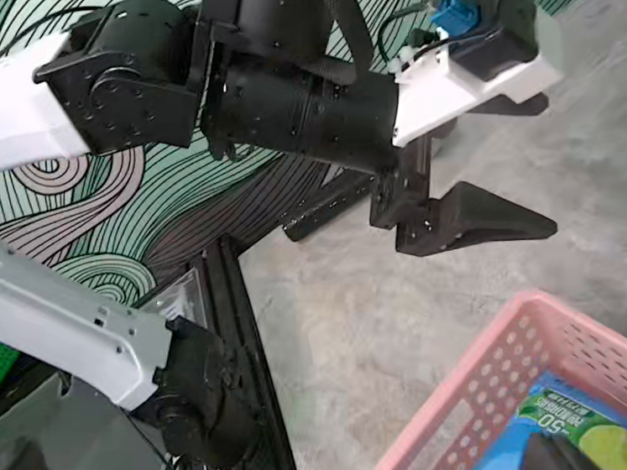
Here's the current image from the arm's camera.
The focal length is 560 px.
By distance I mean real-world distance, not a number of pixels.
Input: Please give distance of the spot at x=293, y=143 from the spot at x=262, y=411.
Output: Approximately 37.4 centimetres.
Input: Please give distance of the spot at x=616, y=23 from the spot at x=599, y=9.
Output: Approximately 3.9 centimetres.
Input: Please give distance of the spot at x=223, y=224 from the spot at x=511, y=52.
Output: Approximately 62.8 centimetres.
